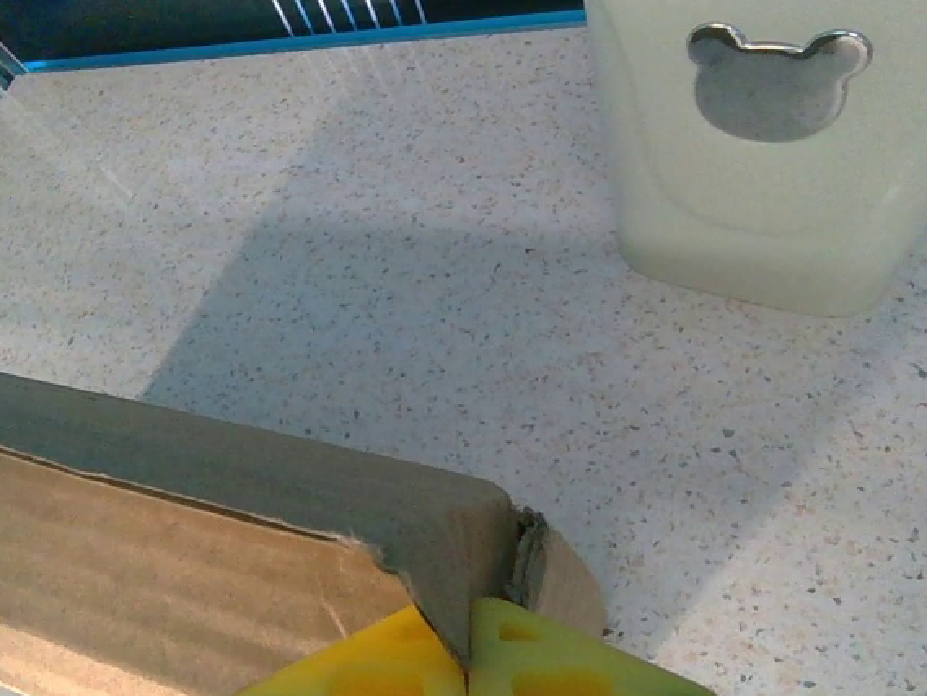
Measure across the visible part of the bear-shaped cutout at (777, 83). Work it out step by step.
Actual size: about 4.0 cm
Edges: (695, 79), (845, 88)
Apparent size = sqrt((845 - 695)^2 + (88 - 79)^2) = 150 px
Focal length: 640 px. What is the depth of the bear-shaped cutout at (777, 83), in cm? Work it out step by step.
Depth = focal length * actual size / apparent size = 640 * 4.0 / 150 = 17.1 cm
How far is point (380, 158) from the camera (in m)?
0.385
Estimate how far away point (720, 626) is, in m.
0.235
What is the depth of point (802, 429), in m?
0.255
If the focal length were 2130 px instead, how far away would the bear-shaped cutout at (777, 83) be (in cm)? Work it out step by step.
Depth = focal length * actual size / apparent size = 2130 * 4.0 / 150 = 56.8 cm
